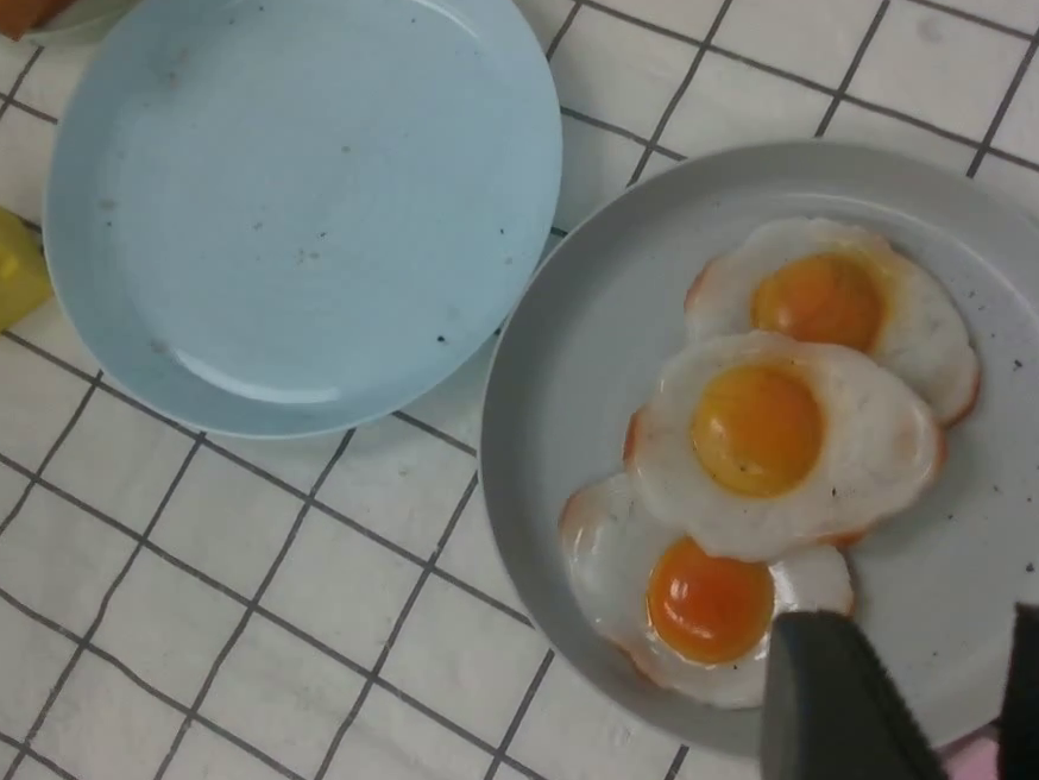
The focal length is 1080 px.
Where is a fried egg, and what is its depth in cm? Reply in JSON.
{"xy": [814, 283], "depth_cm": 32.9}
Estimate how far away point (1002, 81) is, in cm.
34.2
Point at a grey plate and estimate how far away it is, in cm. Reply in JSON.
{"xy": [1011, 535], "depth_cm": 31.1}
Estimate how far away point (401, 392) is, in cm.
35.9
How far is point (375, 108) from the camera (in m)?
0.389
